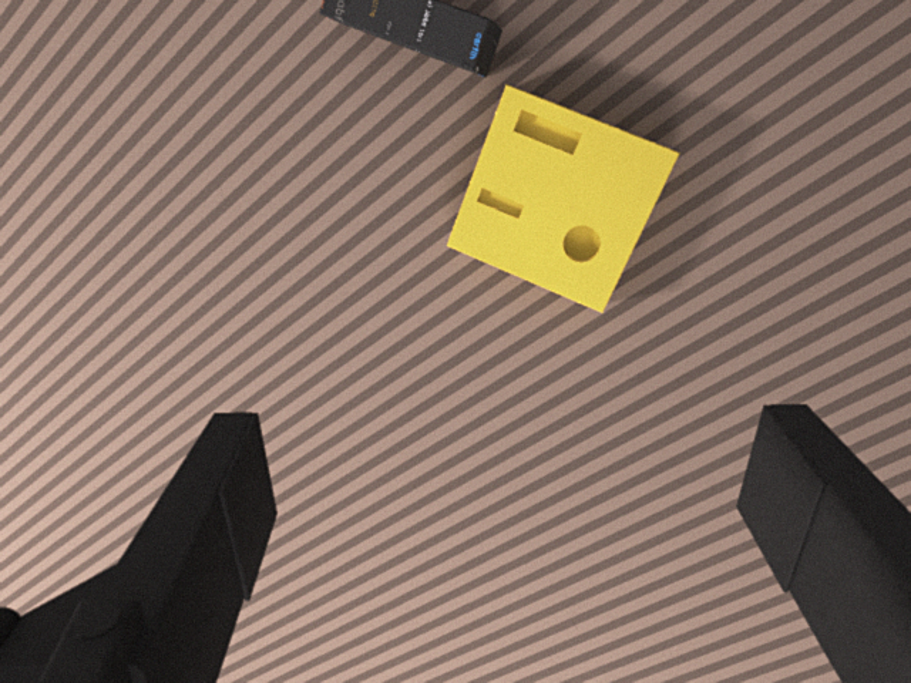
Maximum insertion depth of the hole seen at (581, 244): 0.7cm
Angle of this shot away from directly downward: 22 deg
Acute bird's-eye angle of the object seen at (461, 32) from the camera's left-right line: 20 deg
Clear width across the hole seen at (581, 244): 1.6cm
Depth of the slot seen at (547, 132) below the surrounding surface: 0.5cm
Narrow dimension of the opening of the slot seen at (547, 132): 0.9cm
